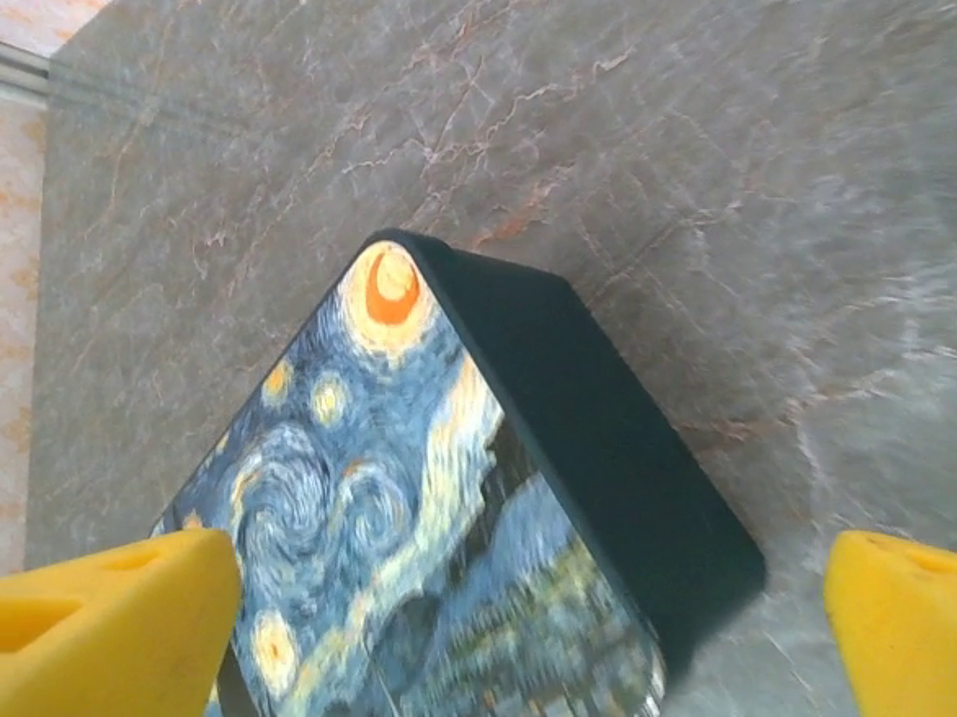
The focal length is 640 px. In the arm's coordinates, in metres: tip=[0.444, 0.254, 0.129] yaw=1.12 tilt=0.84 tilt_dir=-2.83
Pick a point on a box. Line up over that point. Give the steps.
Box: pixel (425, 538)
Where the gripper would land: (767, 480)
Error right in the picture ≈ -0.056 m
Error up in the picture ≈ -0.009 m
Picture right, in the arm's axes = (cos(yaw), sin(yaw)) = (cos(1.12), sin(1.12)) = (0.436, 0.900)
Picture up, in the arm's axes = (-sin(yaw), cos(yaw)) = (-0.900, 0.436)
Move = error right × picture right + error up × picture up = -0.056 × (0.436, 0.900) + (-0.009) × (-0.900, 0.436) = (-0.016, -0.054) m
Goal = tip + move = (0.444, 0.254) + (-0.016, -0.054) = (0.428, 0.200) m
Distance to move = √((-0.016)² + (-0.054)²) = 0.056 m
Lined up before the move (within 0.02 m)? 0.056 ≥ 0.02, so no
